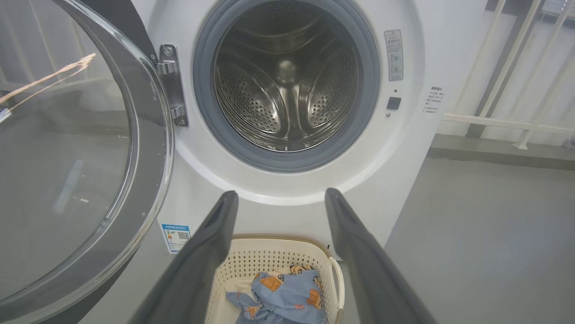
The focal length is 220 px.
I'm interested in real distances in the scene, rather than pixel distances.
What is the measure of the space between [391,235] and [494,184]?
747 millimetres

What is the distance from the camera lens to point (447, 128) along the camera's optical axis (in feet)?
4.614

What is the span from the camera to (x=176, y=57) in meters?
0.354

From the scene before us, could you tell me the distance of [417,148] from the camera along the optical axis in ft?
1.407

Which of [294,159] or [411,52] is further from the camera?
[294,159]

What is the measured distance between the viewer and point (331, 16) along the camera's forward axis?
0.336 m

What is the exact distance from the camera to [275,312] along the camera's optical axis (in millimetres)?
407

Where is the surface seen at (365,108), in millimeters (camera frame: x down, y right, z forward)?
(-89, 144, 404)

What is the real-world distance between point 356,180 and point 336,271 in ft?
0.597

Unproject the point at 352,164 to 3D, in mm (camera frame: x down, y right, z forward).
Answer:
(16, 138, 463)

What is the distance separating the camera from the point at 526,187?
102.6cm

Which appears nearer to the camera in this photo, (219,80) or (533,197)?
(219,80)

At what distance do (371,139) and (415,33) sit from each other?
0.620ft

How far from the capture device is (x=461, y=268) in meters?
0.617

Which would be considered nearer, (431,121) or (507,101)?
(431,121)

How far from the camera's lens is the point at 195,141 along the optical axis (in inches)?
16.97

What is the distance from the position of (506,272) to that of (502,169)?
0.846 m
